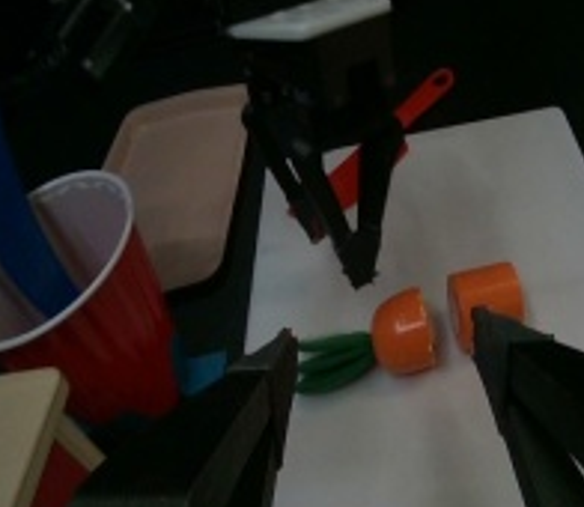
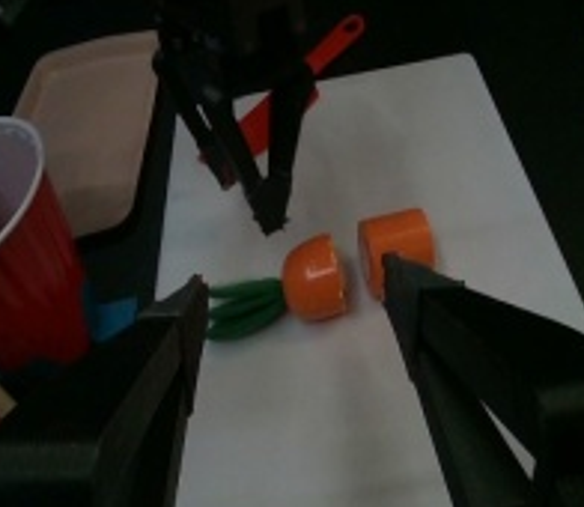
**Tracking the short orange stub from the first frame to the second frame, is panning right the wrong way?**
yes

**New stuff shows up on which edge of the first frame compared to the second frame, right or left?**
left

